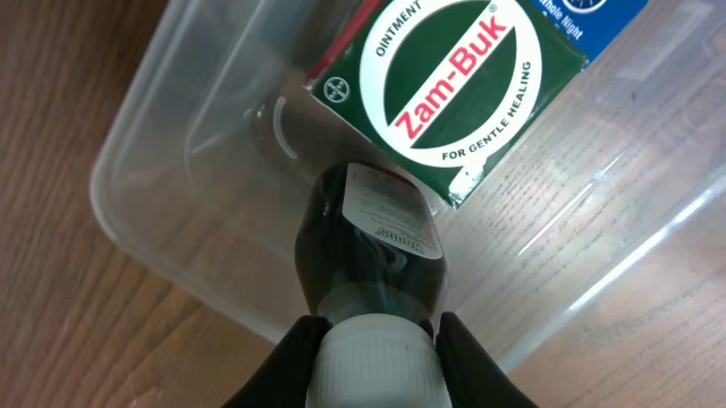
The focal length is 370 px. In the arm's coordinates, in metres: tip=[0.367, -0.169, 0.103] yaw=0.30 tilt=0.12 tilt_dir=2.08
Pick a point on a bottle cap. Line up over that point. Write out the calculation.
Bottle cap: pixel (377, 368)
Spot straight below the gripper: (369, 199)
Error right in the image ≈ 0.004 m
Error up in the image ≈ 0.009 m, after correcting for the viewing angle (in raw pixels, the point is below the landing spot)
Image right, in the arm's axes = (cos(yaw), sin(yaw)) = (cos(0.30), sin(0.30)) = (0.955, 0.296)
Image up, in the arm's axes = (-sin(yaw), cos(yaw)) = (-0.296, 0.955)
Move = error right × image right + error up × image up = 0.004 × (0.955, 0.296) + 0.009 × (-0.296, 0.955) = (0.001, 0.010) m
Goal = tip + move = (0.367, -0.169) + (0.001, 0.010) = (0.368, -0.159) m
Length of the move = √(0.001² + 0.010²) = 0.010 m
Lined up before moving (within 0.02 m)? 0.010 < 0.02, so yes
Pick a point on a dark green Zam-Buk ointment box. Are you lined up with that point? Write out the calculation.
Dark green Zam-Buk ointment box: pixel (449, 71)
Spot straight below the gripper: (369, 199)
Error right in the image ≈ 0.025 m
Error up in the image ≈ 0.064 m
Image right, in the arm's axes = (cos(yaw), sin(yaw)) = (cos(0.30), sin(0.30)) = (0.955, 0.296)
Image up, in the arm's axes = (-sin(yaw), cos(yaw)) = (-0.296, 0.955)
Move = error right × image right + error up × image up = 0.025 × (0.955, 0.296) + 0.064 × (-0.296, 0.955) = (0.005, 0.069) m
Goal = tip + move = (0.367, -0.169) + (0.005, 0.069) = (0.372, -0.100) m
Length of the move = √(0.005² + 0.069²) = 0.069 m
Lined up (within 0.02 m)? 0.069 ≥ 0.02, so no
